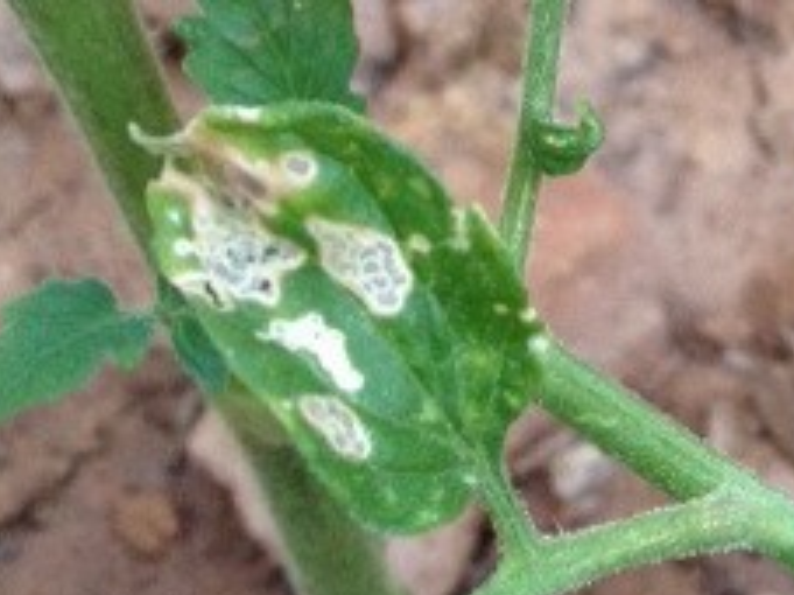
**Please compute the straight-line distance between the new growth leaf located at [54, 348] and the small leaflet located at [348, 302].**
5.0 centimetres

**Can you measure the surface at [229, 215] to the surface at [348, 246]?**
0.9 centimetres

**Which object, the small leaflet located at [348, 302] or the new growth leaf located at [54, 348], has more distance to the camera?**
the new growth leaf

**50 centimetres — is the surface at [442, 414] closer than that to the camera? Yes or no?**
yes

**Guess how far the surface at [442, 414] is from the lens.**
25.6 centimetres

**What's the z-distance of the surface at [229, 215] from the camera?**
25.0 centimetres

